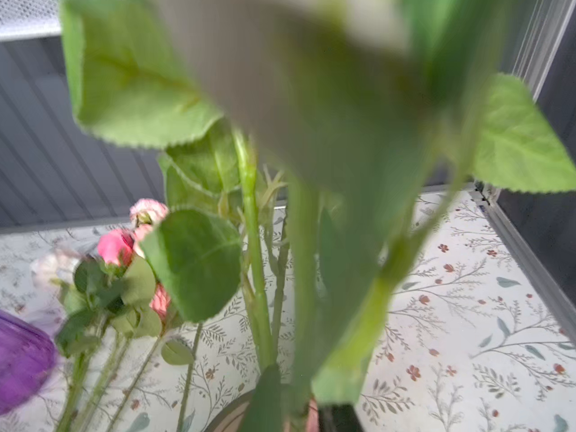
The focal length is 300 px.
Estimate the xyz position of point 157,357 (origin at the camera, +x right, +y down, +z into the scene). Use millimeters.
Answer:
(-183, 186, 440)

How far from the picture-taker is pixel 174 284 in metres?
0.10

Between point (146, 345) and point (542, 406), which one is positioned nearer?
point (542, 406)

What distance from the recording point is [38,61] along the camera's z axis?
497mm

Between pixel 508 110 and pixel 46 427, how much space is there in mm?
554

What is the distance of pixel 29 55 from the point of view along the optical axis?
0.49 metres

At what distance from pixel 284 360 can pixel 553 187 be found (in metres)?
0.26

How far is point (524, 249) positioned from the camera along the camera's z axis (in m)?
0.54

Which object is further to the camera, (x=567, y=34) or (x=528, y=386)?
(x=567, y=34)

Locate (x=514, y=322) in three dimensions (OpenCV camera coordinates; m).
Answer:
(0.312, 0.137, 0.404)

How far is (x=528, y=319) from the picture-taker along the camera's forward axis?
0.40 meters

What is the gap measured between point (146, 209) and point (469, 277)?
1.839 feet

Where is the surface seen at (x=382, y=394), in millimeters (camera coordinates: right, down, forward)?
(116, 203, 368)

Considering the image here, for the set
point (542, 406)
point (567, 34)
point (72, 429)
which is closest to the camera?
point (542, 406)

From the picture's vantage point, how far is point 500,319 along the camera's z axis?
410 mm

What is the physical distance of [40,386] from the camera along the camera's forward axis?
1.419ft

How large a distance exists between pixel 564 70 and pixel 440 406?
478mm

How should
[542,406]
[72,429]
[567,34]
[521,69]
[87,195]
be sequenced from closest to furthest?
[542,406] → [72,429] → [567,34] → [521,69] → [87,195]

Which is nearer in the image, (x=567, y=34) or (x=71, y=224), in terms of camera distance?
(x=567, y=34)

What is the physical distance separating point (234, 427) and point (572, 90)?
0.58m

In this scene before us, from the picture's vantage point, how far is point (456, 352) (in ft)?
1.28

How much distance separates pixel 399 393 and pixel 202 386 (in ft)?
0.82

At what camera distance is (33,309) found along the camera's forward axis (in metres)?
0.53
